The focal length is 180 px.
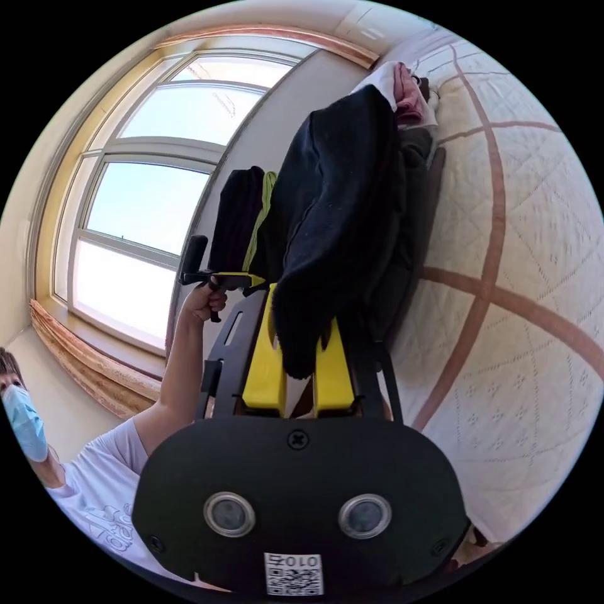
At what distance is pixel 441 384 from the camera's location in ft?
0.29

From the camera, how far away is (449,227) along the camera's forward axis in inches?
3.80

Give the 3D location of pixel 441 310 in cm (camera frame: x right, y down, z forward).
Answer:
(9.7, 0.1, 9.9)

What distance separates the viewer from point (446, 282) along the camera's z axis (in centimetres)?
9.8

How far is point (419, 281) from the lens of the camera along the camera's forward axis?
0.12 meters

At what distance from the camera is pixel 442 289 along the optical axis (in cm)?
10.1

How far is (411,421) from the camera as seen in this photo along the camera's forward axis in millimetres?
99

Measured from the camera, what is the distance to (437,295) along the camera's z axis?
104mm

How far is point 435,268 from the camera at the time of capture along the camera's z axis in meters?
0.11

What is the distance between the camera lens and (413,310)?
121 millimetres
